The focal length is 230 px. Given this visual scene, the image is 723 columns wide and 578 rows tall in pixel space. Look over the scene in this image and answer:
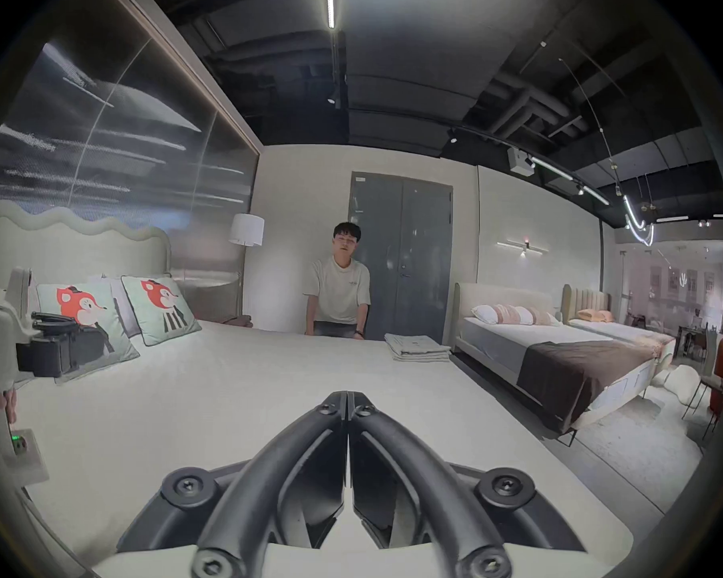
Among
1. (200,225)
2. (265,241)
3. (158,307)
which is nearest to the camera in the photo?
(158,307)

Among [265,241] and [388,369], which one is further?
[265,241]

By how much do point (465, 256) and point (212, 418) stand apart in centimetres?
322.3

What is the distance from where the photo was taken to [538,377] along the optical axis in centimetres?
124.5

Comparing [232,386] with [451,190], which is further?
[451,190]

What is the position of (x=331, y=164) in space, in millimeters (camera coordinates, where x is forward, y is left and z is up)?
(2796, 397, 1707)

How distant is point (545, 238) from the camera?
2989mm

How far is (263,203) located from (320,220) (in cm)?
83.8

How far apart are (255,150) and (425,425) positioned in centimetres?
353.6

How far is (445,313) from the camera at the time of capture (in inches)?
117.85

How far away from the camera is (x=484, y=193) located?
114.30 inches

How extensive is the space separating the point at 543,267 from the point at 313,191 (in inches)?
149.25

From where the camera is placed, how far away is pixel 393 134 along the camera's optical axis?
2.49 m

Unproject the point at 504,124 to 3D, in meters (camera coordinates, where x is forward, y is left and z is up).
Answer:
(2.464, -2.229, 2.562)

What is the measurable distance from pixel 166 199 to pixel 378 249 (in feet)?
7.85

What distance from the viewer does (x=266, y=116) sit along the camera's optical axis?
2699 mm

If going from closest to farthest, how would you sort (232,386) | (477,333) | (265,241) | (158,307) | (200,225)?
(232,386) → (158,307) → (200,225) → (477,333) → (265,241)

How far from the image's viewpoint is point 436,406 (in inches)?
24.64

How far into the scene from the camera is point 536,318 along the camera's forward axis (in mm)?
2434

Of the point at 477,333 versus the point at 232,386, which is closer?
the point at 232,386

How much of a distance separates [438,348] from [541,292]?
3246mm

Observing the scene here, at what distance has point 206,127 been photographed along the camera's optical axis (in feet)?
4.83

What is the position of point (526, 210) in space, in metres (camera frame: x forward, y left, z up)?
(2.951, -2.702, 1.300)
